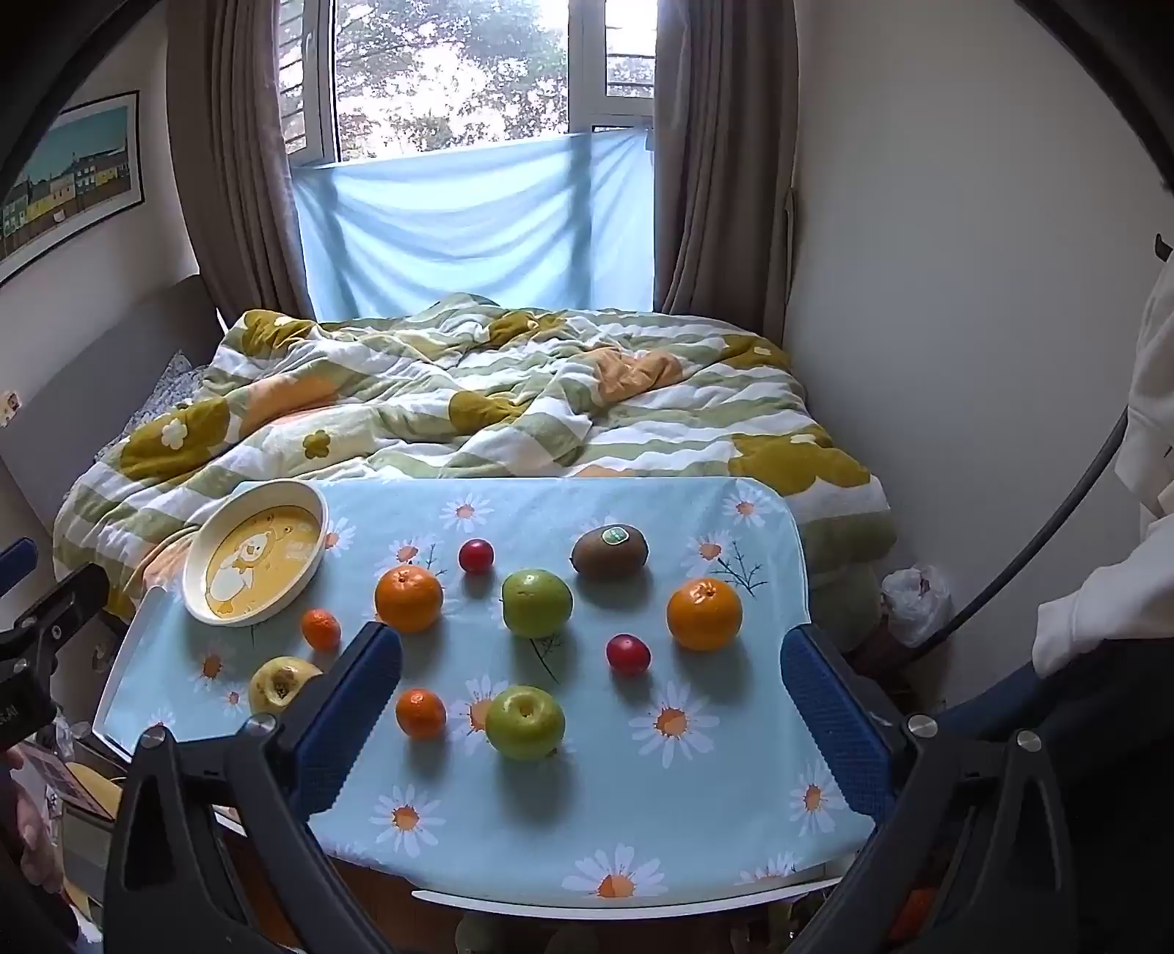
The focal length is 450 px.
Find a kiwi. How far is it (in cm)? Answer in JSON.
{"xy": [613, 551], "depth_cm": 37.4}
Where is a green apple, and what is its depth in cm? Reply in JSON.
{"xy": [523, 720], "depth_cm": 25.6}
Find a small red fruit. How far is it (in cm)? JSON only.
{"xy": [629, 657], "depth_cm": 31.4}
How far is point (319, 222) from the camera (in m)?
1.23
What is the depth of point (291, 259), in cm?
116.6
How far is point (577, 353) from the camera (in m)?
1.07
